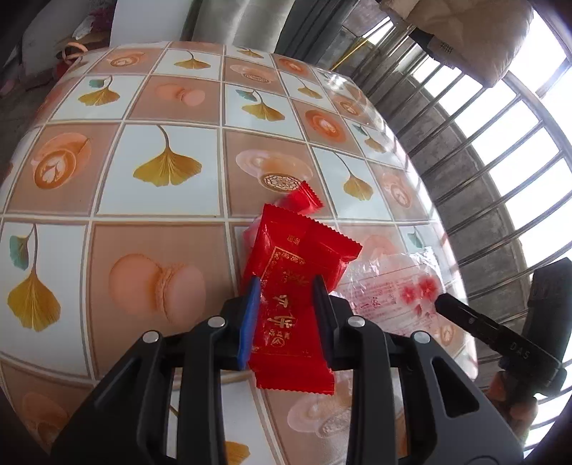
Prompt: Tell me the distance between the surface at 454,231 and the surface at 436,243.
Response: 79.4 cm

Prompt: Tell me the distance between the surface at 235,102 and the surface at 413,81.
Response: 129.3 cm

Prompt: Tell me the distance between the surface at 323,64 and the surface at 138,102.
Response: 152.3 cm

